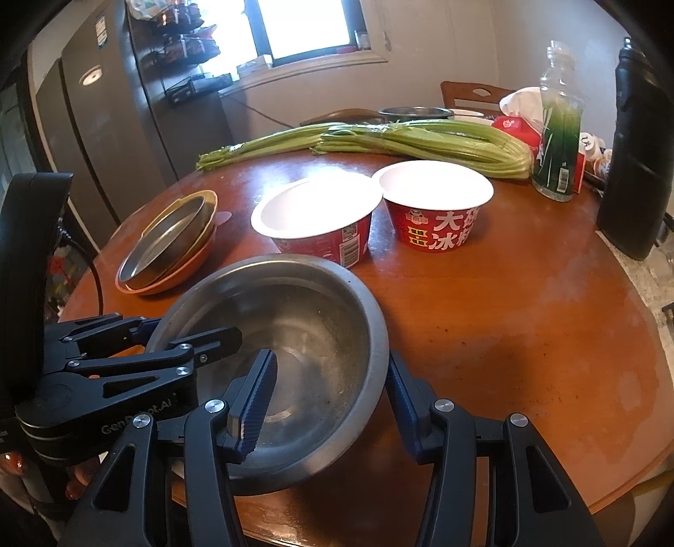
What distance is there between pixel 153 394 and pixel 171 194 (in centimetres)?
62.5

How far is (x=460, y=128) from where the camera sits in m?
0.30

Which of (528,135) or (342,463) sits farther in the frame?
(528,135)

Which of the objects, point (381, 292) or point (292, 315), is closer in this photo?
point (292, 315)

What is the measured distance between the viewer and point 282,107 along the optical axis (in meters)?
1.14

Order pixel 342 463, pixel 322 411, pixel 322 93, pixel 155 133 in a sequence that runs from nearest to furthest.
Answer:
pixel 342 463, pixel 322 411, pixel 155 133, pixel 322 93

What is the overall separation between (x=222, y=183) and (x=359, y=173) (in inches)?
11.45

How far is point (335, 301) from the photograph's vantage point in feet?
0.49

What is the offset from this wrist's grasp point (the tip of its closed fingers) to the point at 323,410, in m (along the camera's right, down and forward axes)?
(-0.006, 0.032, 0.004)

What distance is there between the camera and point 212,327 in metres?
0.17

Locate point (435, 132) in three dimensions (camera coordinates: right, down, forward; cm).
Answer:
(16.3, -24.5, 33.3)

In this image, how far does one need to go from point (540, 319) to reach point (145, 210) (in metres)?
0.75

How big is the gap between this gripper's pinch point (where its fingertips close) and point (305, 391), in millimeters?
34

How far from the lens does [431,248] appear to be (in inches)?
8.14

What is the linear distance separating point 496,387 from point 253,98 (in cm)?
156.3

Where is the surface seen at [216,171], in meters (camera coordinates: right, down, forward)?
(-0.291, -0.290, 0.557)

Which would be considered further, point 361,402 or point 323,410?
point 323,410

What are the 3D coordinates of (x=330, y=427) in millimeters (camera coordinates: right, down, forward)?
(-1, 72, 120)

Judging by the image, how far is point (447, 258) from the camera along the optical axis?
0.668 ft

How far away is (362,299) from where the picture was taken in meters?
0.13

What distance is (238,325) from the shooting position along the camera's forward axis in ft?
0.56

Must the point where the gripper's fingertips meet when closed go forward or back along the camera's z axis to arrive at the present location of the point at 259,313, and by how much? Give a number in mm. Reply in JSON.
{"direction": "forward", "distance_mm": 44}

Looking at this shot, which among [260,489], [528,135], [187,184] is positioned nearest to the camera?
[260,489]

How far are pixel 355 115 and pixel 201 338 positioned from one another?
1323 mm

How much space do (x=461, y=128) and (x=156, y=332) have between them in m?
0.44

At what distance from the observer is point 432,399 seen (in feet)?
0.27

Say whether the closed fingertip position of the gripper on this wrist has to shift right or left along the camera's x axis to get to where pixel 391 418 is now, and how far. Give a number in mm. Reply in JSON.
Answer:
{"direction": "right", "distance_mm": 31}
